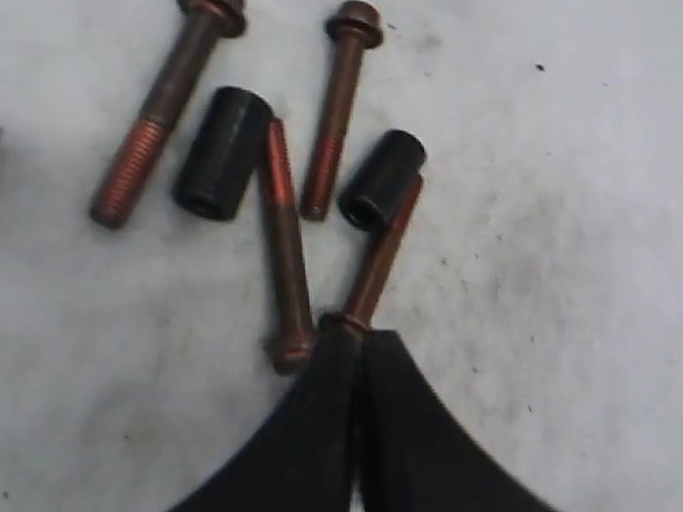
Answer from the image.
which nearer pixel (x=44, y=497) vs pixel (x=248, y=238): Pixel (x=44, y=497).
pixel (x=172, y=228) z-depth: 7.2 in.
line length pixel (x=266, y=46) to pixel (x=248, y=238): 2.4 in.
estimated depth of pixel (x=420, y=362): 9.8 in.
